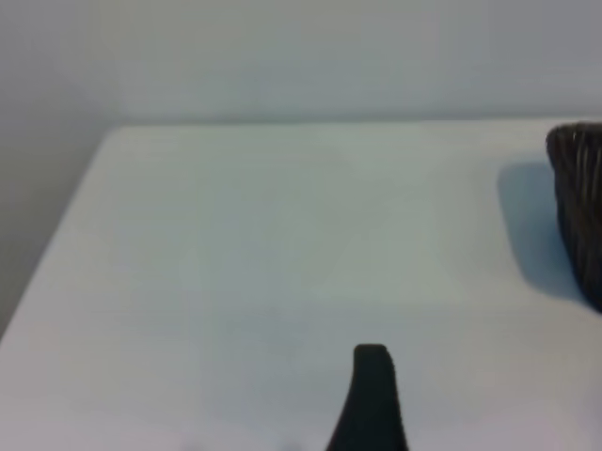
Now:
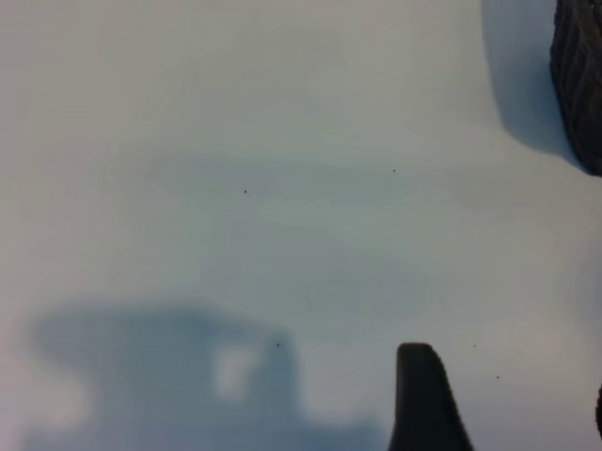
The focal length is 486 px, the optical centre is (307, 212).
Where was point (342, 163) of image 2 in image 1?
[378, 309]
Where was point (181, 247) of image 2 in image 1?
[263, 380]
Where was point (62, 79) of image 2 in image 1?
[175, 260]
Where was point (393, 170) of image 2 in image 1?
[417, 311]
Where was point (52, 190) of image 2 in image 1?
[172, 341]
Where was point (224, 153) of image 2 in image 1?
[290, 306]
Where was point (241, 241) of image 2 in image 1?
[306, 373]
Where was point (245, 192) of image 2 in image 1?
[307, 335]
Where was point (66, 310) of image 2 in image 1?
[186, 431]
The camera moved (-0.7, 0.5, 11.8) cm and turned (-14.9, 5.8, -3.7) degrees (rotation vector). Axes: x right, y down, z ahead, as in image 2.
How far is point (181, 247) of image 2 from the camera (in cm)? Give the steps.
In image 1: (263, 380)
Lens distortion: small
Without the rotation = (263, 380) rotated by (14.9, -5.8, 3.7) degrees = (210, 244)
Disparity in x = 210 − 181 = 29 px
Pixels from centre = 210 − 307 = -97 px
Depth = (focal length × move right − pixels from centre × move ahead) / disparity = (486 × (-0.7) − (-97) × 11.8) / 29 = (-340.2 − (-1144.6)) / 29 = 804.4 / 29 = 27.7 cm
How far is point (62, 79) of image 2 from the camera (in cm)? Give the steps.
In image 1: (175, 260)
Lens distortion: small
Without the rotation = (175, 260) rotated by (14.9, -5.8, 3.7) degrees = (120, 121)
Disparity in x = 120 − 62 = 58 px
Pixels from centre = 120 − 307 = -187 px
Depth = (focal length × move right − pixels from centre × move ahead) / disparity = (486 × (-0.7) − (-187) × 11.8) / 58 = (-340.2 − (-2206.6)) / 58 = 1866.4 / 58 = 32.2 cm
